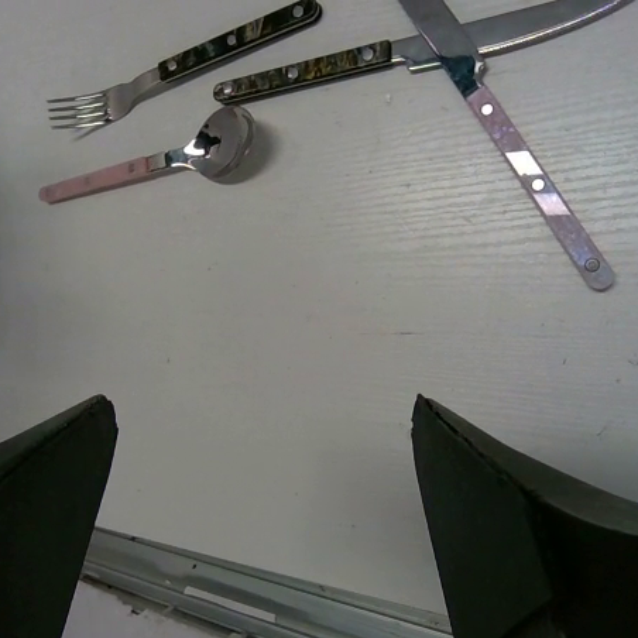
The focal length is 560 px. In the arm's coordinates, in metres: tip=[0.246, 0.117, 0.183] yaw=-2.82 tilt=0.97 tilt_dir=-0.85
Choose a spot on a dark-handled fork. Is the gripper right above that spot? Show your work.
Dark-handled fork: at (189, 64)
Spot straight below the gripper: (433, 371)
Gap right in the image ≈ -0.154 m
Gap up in the image ≈ 0.193 m
Image right, in the arm's axes = (cos(yaw), sin(yaw)) = (cos(-2.82), sin(-2.82)) = (-0.949, -0.316)
Image up, in the arm's axes = (-sin(yaw), cos(yaw)) = (0.316, -0.949)
Move = gap right × image right + gap up × image up = -0.154 × (-0.949, -0.316) + 0.193 × (0.316, -0.949) = (0.207, -0.134) m
Target = tip + move = (0.246, 0.117) + (0.207, -0.134) = (0.453, -0.017) m
Distance to move = √(0.207² + (-0.134)²) = 0.247 m
Lined up (within 0.02 m)? 0.247 ≥ 0.02, so no
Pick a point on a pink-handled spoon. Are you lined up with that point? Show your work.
Pink-handled spoon: at (153, 161)
Spot straight below the gripper: (433, 371)
Gap right in the image ≈ -0.191 m
Gap up in the image ≈ 0.138 m
Image right, in the arm's axes = (cos(yaw), sin(yaw)) = (cos(-2.82), sin(-2.82)) = (-0.949, -0.316)
Image up, in the arm's axes = (-sin(yaw), cos(yaw)) = (0.316, -0.949)
Move = gap right × image right + gap up × image up = -0.191 × (-0.949, -0.316) + 0.138 × (0.316, -0.949) = (0.225, -0.071) m
Target = tip + move = (0.246, 0.117) + (0.225, -0.071) = (0.471, 0.046) m
Distance to move = √(0.225² + (-0.071)²) = 0.236 m
Lined up (within 0.02 m)? 0.236 ≥ 0.02, so no
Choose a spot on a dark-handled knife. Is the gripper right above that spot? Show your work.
Dark-handled knife: at (315, 68)
Spot straight below the gripper: (433, 371)
Gap right in the image ≈ -0.067 m
Gap up in the image ≈ 0.173 m
Image right, in the arm's axes = (cos(yaw), sin(yaw)) = (cos(-2.82), sin(-2.82)) = (-0.949, -0.316)
Image up, in the arm's axes = (-sin(yaw), cos(yaw)) = (0.316, -0.949)
Move = gap right × image right + gap up × image up = -0.067 × (-0.949, -0.316) + 0.173 × (0.316, -0.949) = (0.118, -0.143) m
Target = tip + move = (0.246, 0.117) + (0.118, -0.143) = (0.364, -0.026) m
Distance to move = √(0.118² + (-0.143)²) = 0.185 m
Lined up (within 0.02 m)? 0.185 ≥ 0.02, so no
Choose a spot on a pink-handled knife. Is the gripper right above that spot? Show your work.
Pink-handled knife: at (534, 175)
Spot straight below the gripper: (433, 371)
Gap right in the image ≈ 0.050 m
Gap up in the image ≈ 0.098 m
Image right, in the arm's axes = (cos(yaw), sin(yaw)) = (cos(-2.82), sin(-2.82)) = (-0.949, -0.316)
Image up, in the arm's axes = (-sin(yaw), cos(yaw)) = (0.316, -0.949)
Move = gap right × image right + gap up × image up = 0.050 × (-0.949, -0.316) + 0.098 × (0.316, -0.949) = (-0.016, -0.109) m
Target = tip + move = (0.246, 0.117) + (-0.016, -0.109) = (0.230, 0.008) m
Distance to move = √((-0.016)² + (-0.109)²) = 0.110 m
Lined up (within 0.02 m)? 0.110 ≥ 0.02, so no
